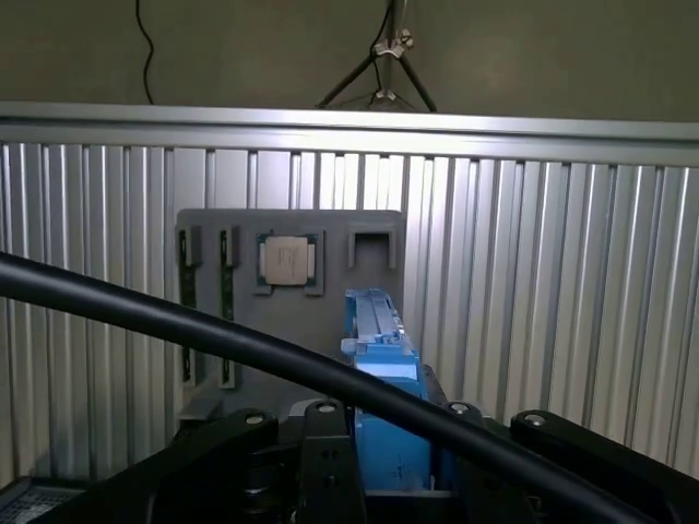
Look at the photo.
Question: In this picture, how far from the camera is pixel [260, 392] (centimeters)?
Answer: It's 40.0 cm away.

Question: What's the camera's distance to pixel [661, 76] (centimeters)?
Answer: Around 119.7 cm.

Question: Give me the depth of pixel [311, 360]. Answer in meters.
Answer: Roughly 0.080 m.

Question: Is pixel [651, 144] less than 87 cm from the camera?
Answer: Yes

